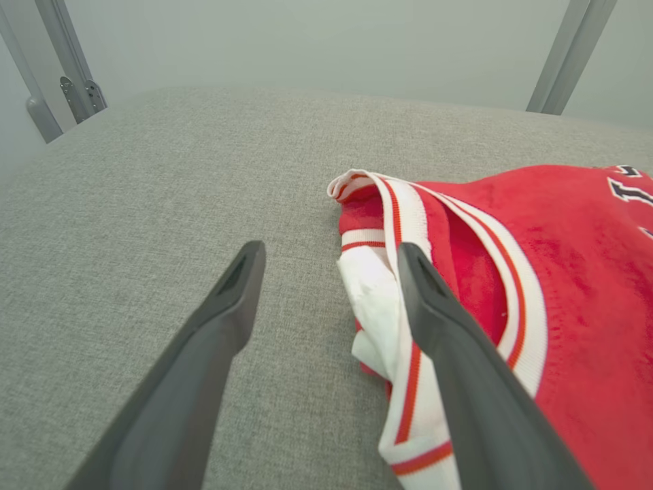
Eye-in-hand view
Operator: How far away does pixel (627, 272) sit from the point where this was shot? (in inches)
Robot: 5.3 inches
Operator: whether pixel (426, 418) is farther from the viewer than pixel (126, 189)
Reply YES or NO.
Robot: NO
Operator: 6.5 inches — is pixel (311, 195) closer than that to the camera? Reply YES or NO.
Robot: NO
